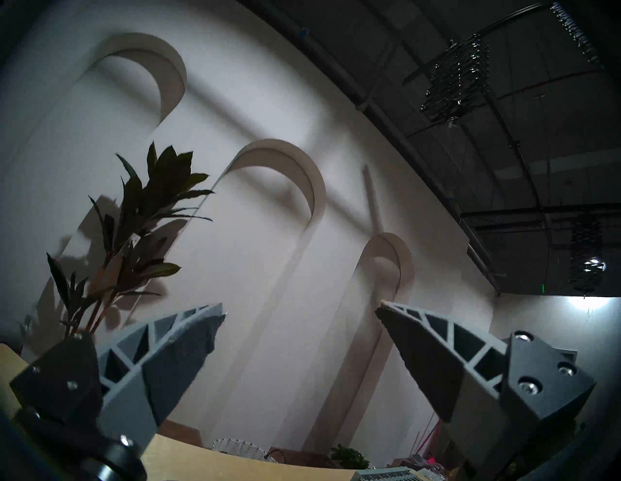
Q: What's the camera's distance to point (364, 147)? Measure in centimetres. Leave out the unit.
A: 217.2
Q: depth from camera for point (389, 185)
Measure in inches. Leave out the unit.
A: 90.8
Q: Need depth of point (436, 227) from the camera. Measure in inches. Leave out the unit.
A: 104.8
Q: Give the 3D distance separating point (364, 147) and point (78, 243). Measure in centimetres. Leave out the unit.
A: 227.8
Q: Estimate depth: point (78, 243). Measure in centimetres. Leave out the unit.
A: 108.1
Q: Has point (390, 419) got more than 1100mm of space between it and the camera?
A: yes
